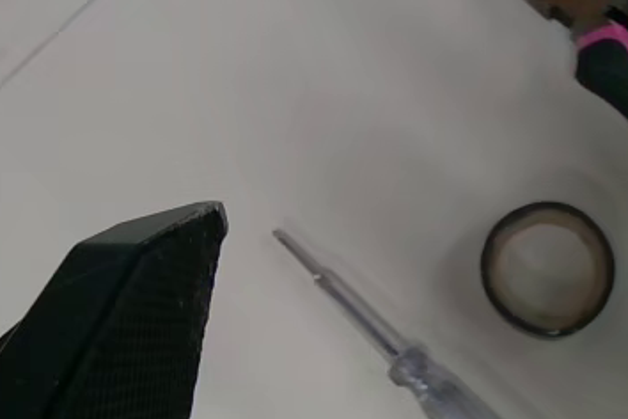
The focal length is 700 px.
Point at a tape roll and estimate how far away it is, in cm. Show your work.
Location: (547, 254)
Opposite edges: (500, 222), (595, 317)
Size in the image = sqrt((595 - 500)^2 + (317 - 222)^2) = 134 px
Real size ≈ 4.1 cm
Depth = focal length * real size / size in the image = 700 * 4.1 / 134 = 21.4 cm
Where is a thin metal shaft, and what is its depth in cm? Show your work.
Location: (361, 315)
Opposite edges: (277, 231), (398, 352)
Size in the image = sqrt((398 - 277)^2 + (352 - 231)^2) = 171 px
Real size ≈ 5.8 cm
Depth = focal length * real size / size in the image = 700 * 5.8 / 171 = 23.7 cm
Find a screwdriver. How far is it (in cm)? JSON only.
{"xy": [460, 414], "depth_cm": 20.7}
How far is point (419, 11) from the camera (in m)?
0.261
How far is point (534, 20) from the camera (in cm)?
25.2
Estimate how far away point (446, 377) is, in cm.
21.2
